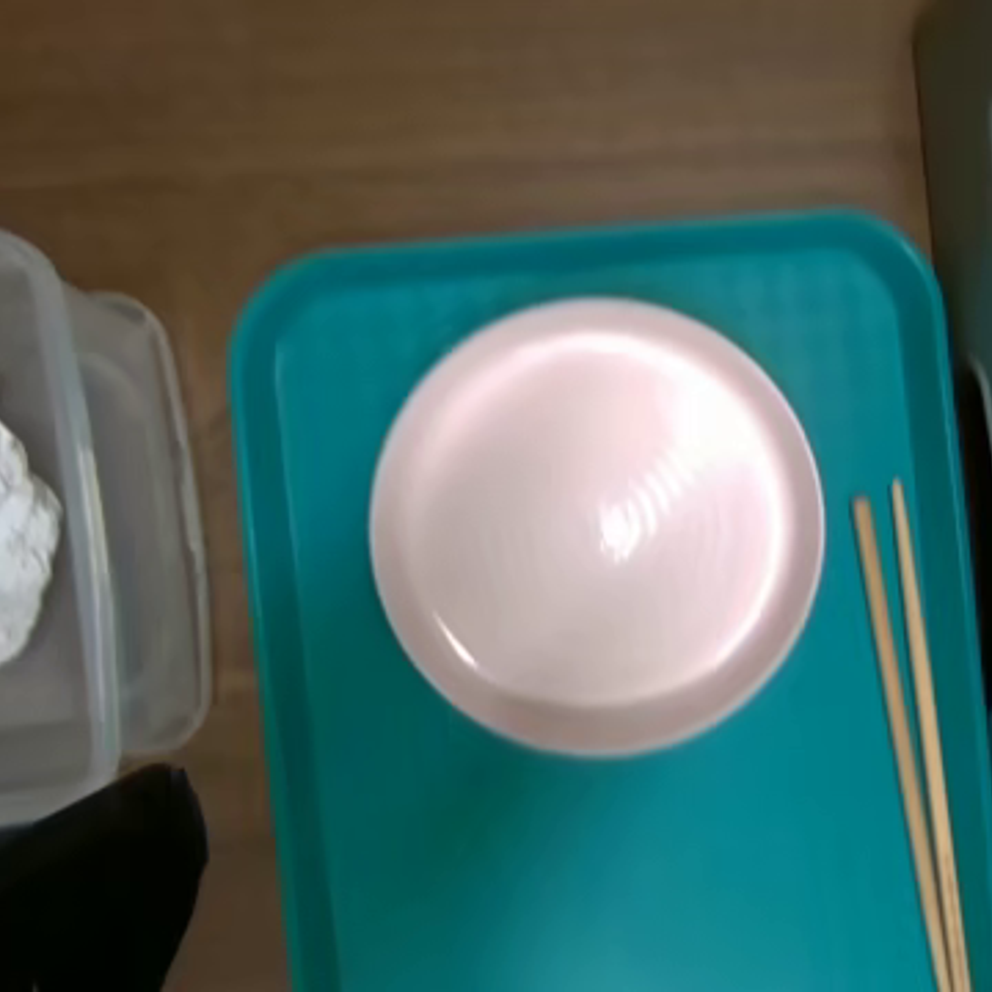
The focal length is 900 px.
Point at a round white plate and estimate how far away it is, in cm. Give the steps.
Location: (602, 505)
Edges: (596, 298), (596, 753)
Span in pixels = 753 - 298 = 455 px
True span ~ 18.8 cm
Distance = focal length * true span / span in pixels = 900 * 18.8 / 455 = 37.2 cm
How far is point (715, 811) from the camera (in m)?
0.392
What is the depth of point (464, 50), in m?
0.390
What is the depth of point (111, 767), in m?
0.279
